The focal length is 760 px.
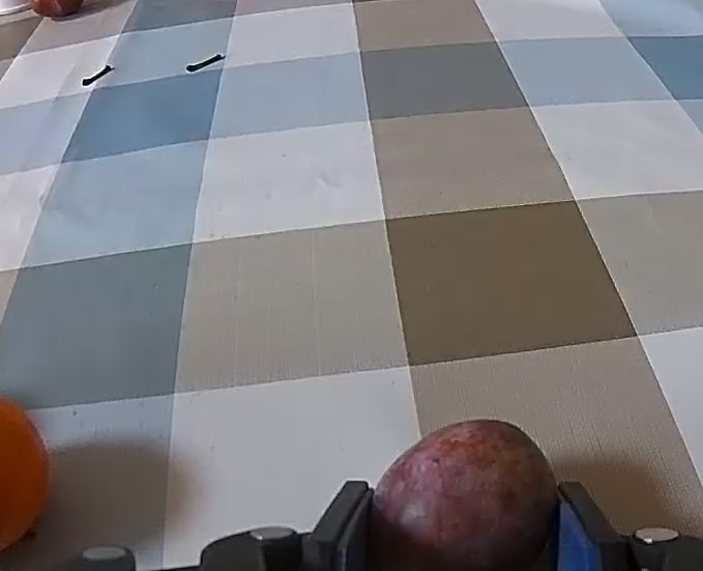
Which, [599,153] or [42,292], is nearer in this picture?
[42,292]

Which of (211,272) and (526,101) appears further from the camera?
(526,101)

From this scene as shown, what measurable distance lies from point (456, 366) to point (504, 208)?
70 mm

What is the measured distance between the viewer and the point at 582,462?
173 millimetres

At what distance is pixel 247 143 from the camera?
0.955 feet

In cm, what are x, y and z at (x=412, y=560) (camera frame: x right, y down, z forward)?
(0.9, 4.5, 12.1)

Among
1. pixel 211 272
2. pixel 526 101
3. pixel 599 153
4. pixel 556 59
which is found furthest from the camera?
pixel 556 59

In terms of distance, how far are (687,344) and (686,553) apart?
0.411ft

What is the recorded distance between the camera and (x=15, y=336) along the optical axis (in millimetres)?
225

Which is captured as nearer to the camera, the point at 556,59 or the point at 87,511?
the point at 87,511

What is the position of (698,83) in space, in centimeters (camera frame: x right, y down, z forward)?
(14.7, -8.9, 30.3)

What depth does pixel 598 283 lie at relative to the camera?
0.712ft

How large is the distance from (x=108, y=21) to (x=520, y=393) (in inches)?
13.27

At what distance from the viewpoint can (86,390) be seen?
0.206 meters

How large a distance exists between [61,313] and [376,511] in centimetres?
14.3

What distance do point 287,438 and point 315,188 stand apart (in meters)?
0.105

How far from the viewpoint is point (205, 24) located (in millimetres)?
385

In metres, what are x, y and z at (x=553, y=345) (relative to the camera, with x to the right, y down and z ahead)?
(0.054, 0.016, 0.201)

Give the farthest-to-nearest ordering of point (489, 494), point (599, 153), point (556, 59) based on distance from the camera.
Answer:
point (556, 59) > point (599, 153) > point (489, 494)

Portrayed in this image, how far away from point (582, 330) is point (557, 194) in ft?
0.205

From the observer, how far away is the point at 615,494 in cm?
16.5

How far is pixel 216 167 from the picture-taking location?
11.02 inches

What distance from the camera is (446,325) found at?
210 mm
